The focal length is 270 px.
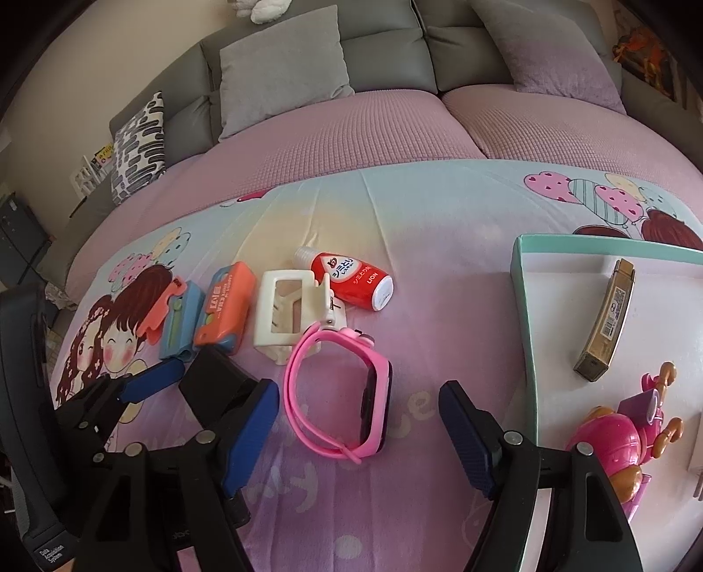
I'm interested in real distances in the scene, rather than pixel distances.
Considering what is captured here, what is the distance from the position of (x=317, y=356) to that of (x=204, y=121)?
1054 millimetres

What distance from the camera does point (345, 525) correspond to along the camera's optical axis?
0.323 feet

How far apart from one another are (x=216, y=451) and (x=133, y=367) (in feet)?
0.70

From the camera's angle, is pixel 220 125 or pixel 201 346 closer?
pixel 201 346

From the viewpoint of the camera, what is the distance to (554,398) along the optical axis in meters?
0.10

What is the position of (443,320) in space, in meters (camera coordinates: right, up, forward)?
(0.048, -0.005, 0.144)

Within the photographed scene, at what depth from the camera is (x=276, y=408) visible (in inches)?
4.19

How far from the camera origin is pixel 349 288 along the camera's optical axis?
15.6cm

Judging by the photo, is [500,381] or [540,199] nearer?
[500,381]

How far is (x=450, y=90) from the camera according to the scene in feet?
1.83

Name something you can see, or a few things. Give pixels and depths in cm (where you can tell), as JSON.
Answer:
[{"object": "pink watch", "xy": [338, 391], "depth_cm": 13.9}, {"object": "pink toy", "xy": [615, 436]}, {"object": "gold bar-shaped box", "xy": [609, 319]}, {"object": "red-and-white bottle", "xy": [352, 280], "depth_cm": 15.5}, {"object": "teal-rimmed white tray", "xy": [523, 282], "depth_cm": 11.2}]

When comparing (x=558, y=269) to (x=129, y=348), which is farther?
(x=129, y=348)

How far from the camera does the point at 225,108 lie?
1.768 ft

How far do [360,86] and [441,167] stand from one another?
1.931 feet

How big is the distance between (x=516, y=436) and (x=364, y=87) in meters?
0.83

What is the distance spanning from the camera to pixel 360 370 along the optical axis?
0.467 ft

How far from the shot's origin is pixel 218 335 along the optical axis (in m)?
0.16

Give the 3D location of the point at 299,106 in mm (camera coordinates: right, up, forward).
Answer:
(-146, 523, 536)
